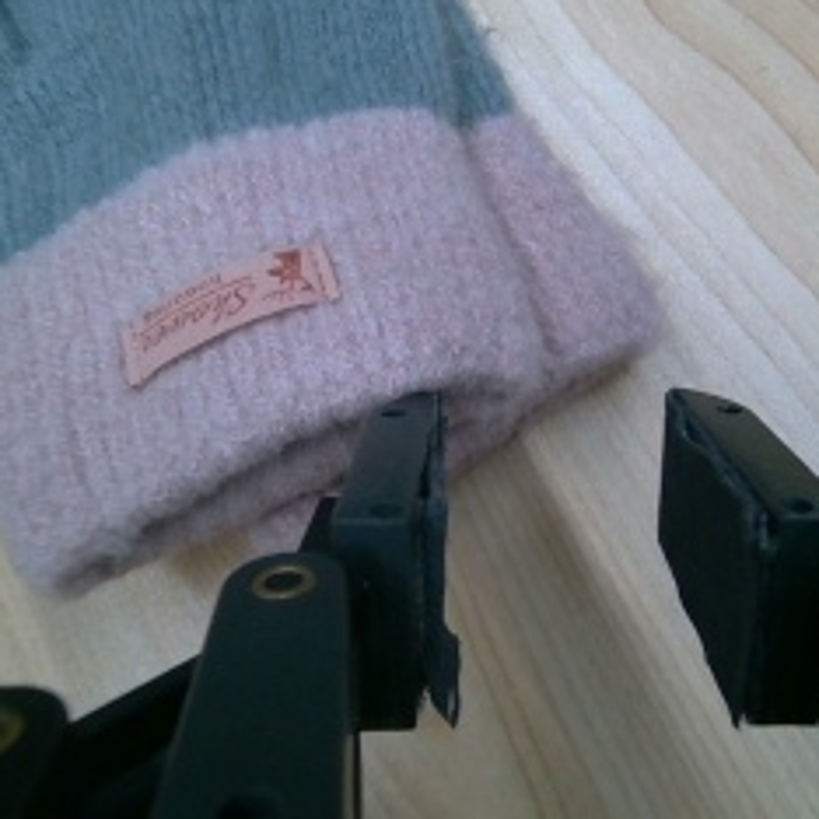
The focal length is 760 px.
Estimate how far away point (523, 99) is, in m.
0.15
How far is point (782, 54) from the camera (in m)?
0.16
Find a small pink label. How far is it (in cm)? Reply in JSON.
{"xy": [281, 281], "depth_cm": 12.2}
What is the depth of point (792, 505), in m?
0.07
